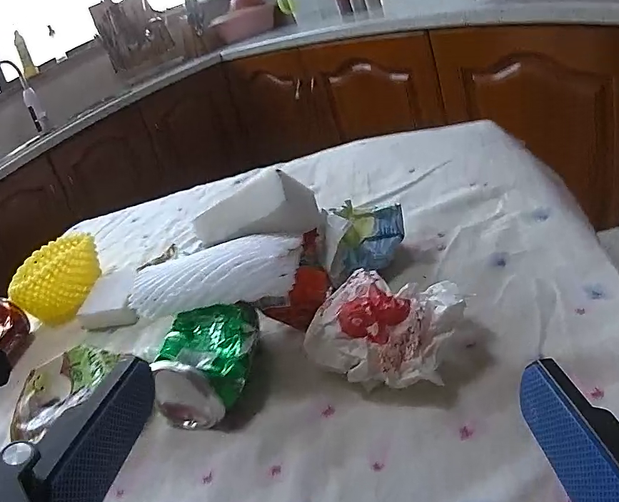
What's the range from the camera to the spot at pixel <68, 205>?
126.6 cm
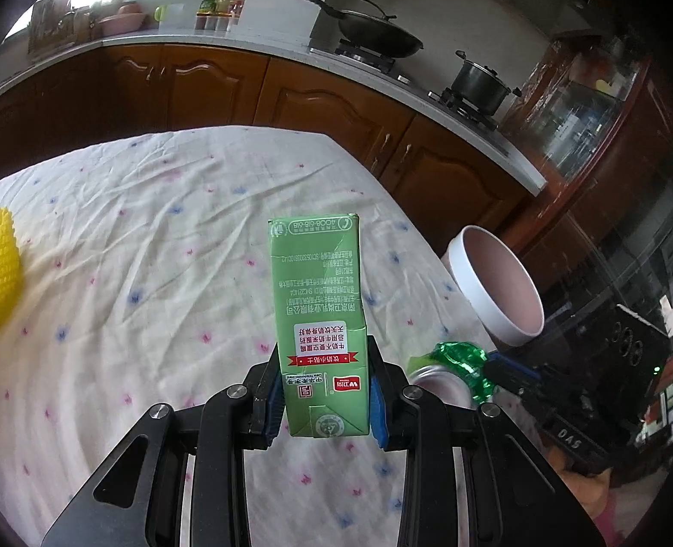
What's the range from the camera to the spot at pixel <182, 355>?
15.0 cm
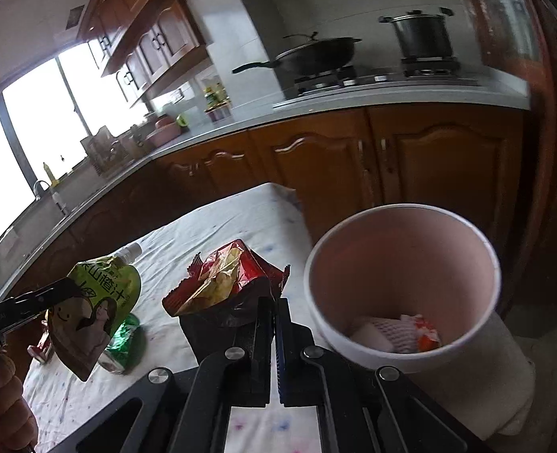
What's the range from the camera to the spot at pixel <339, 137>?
69.2 cm
